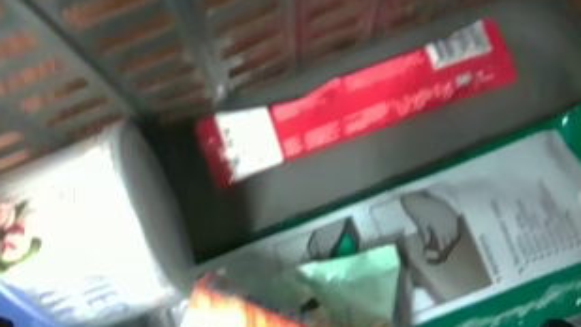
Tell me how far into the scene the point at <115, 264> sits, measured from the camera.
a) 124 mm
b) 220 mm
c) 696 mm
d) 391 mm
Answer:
b
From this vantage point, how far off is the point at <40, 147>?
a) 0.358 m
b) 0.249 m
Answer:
b
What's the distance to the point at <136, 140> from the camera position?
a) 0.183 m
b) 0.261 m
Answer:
b
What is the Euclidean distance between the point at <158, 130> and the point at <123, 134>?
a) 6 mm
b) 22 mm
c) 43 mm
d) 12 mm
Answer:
c
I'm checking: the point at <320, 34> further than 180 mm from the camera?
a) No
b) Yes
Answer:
b
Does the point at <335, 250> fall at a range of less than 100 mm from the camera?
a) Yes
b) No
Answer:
b
